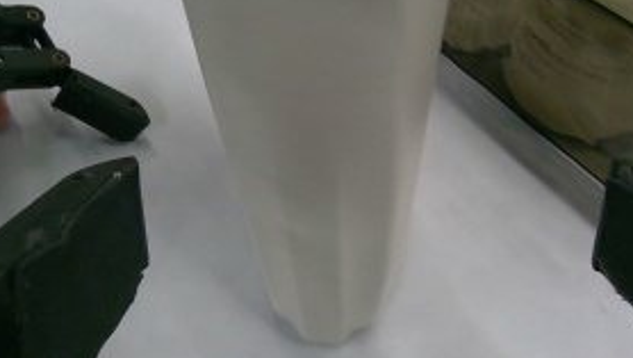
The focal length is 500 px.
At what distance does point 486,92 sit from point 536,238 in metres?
0.083

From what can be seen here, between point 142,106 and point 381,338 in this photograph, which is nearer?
point 381,338

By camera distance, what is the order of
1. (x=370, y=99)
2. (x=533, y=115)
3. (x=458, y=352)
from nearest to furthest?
(x=370, y=99) → (x=458, y=352) → (x=533, y=115)

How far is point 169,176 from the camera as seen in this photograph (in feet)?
0.776

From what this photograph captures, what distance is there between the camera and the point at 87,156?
0.245 metres

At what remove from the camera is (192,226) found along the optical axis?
0.727 feet

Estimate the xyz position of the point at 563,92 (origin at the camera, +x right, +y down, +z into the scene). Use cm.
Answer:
(10.7, -3.7, 21.0)

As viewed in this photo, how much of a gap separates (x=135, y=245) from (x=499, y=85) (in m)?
0.207

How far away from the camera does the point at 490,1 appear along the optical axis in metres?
0.216

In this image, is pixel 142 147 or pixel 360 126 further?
pixel 142 147

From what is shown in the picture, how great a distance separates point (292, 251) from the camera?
144 mm

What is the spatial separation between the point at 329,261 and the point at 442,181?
0.102 meters

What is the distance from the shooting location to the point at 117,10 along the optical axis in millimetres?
304

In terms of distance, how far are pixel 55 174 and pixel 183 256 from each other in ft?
0.267

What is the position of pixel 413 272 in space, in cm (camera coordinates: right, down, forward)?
(4.0, 3.8, 20.5)

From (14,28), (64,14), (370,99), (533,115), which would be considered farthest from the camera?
(64,14)

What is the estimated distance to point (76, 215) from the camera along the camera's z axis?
0.229 ft

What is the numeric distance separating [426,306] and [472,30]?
5.24 inches

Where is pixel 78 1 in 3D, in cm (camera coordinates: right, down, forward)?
(-15.2, -11.4, 31.1)

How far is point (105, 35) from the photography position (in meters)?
0.292

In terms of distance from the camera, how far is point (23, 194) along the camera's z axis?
23.4 cm

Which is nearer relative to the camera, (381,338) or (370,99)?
(370,99)
